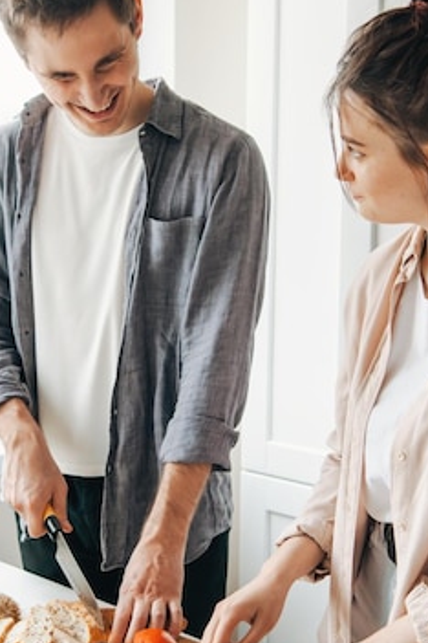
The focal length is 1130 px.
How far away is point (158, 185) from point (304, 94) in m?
0.86

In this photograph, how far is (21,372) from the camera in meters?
2.00

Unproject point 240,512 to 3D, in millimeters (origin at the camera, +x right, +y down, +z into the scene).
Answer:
(68, 490, 2898)

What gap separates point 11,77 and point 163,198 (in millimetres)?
1118

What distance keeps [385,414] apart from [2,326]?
80 centimetres

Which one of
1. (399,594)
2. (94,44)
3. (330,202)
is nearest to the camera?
(399,594)

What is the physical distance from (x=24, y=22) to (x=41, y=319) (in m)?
0.52

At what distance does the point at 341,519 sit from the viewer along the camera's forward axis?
63.4 inches

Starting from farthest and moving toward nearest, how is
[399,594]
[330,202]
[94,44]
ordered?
[330,202] > [94,44] > [399,594]

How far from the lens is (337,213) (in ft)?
8.53

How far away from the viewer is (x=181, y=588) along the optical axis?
179 cm

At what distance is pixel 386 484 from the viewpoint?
1.55 metres

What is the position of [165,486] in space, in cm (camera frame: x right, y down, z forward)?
(-8, 26, 174)

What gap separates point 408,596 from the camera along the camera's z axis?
1422 mm

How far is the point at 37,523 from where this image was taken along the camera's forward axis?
69.8 inches

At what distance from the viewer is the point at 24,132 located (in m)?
2.01

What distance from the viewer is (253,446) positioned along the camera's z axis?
2828 millimetres

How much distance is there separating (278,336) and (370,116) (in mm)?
1320

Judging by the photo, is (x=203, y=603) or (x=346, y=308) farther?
(x=203, y=603)

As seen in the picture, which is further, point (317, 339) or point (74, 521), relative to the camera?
point (317, 339)

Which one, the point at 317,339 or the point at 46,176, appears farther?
the point at 317,339

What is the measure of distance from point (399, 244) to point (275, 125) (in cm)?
113

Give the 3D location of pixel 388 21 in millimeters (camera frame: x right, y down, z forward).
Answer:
(221, -380, 1469)
